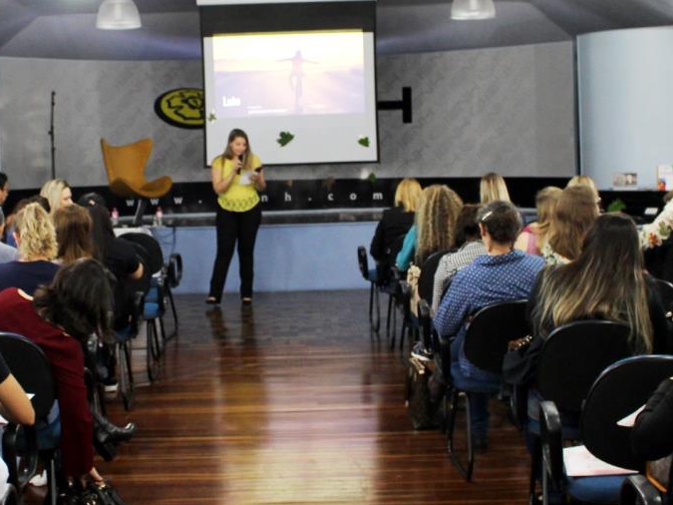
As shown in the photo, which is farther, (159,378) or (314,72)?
(314,72)

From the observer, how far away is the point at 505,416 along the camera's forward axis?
21.8 feet

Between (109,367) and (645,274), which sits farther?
(109,367)

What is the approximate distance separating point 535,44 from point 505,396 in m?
12.1

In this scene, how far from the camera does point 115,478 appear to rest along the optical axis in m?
5.43

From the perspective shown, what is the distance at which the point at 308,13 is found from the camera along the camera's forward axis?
1273 cm

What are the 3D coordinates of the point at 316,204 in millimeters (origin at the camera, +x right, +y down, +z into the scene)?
(-287, -680, 16150)

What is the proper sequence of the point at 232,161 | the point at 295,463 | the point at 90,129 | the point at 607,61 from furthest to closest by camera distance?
1. the point at 90,129
2. the point at 607,61
3. the point at 232,161
4. the point at 295,463

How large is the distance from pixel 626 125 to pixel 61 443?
1047cm

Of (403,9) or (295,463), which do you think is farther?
(403,9)

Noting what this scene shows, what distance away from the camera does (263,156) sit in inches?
498

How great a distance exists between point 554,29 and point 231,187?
6.55 metres

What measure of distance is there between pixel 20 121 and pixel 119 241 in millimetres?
9851

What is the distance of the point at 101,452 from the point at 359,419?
1816 millimetres

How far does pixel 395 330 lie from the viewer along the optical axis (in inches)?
372

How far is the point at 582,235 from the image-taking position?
511 cm

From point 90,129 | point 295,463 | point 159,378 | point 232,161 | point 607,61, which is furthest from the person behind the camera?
point 90,129

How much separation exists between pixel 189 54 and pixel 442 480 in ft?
40.5

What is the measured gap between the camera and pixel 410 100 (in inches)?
665

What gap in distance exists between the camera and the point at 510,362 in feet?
14.9

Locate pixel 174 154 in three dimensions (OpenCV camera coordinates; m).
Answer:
(-2.38, -1.45, 16.88)

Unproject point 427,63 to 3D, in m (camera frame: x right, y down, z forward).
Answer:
(1.32, -2.77, 16.92)

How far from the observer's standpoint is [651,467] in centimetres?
346
